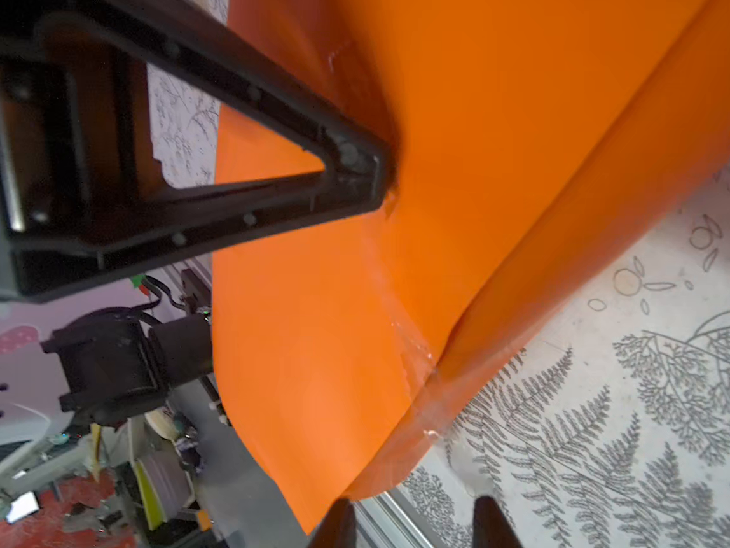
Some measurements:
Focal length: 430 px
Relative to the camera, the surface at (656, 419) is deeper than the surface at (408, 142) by 3.8 centimeters.
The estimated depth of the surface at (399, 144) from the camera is 10.2 centimeters.
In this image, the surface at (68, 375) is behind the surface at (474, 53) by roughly 30.9 centimeters.
